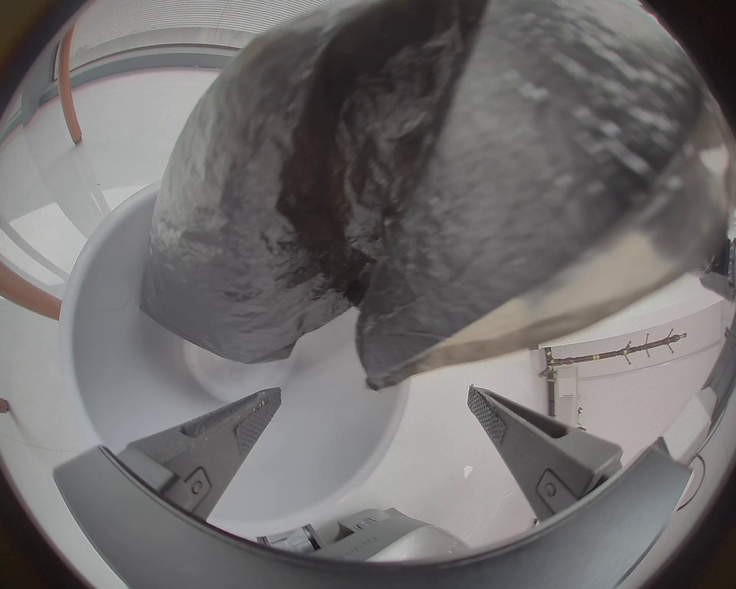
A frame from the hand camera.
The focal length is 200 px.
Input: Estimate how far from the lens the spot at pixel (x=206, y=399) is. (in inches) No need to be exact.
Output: Estimated at 9 inches.
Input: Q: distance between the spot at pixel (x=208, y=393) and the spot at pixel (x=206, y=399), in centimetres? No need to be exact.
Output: My estimate is 1 centimetre.
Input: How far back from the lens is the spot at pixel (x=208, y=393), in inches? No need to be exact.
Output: Looks like 9 inches.
